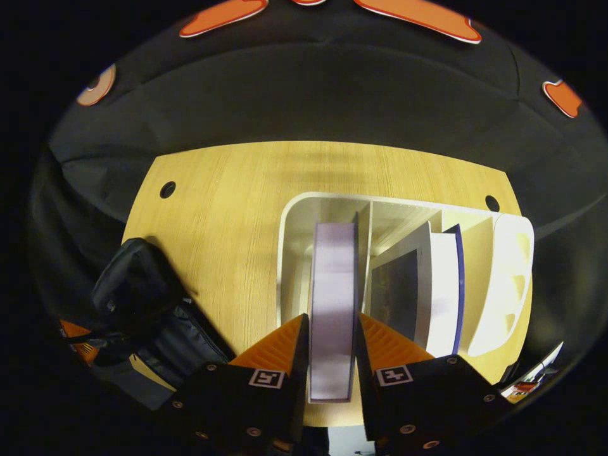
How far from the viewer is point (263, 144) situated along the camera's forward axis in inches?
18.83

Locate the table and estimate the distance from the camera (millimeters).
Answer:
(221, 209), 427 millimeters

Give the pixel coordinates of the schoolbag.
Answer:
[140,298]

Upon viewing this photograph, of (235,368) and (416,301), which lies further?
(416,301)

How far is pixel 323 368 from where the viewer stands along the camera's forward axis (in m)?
0.12

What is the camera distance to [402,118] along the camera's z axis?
30.4 centimetres

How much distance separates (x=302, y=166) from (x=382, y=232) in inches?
10.25

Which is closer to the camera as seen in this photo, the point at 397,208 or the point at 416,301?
the point at 416,301

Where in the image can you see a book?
(332, 285)

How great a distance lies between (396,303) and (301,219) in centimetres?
15.2

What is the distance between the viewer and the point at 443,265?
0.12 meters

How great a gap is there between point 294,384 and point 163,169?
676mm

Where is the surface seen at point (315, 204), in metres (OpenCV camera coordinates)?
(0.012, -0.029, 0.219)

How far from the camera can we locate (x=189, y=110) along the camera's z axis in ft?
1.02

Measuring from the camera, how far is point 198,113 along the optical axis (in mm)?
329

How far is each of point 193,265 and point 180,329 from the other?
0.524ft

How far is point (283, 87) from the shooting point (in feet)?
0.85

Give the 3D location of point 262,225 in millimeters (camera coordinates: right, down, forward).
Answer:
(-83, -7, 404)

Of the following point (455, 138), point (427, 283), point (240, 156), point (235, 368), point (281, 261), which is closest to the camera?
point (235, 368)

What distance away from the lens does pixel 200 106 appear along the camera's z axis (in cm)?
30.2
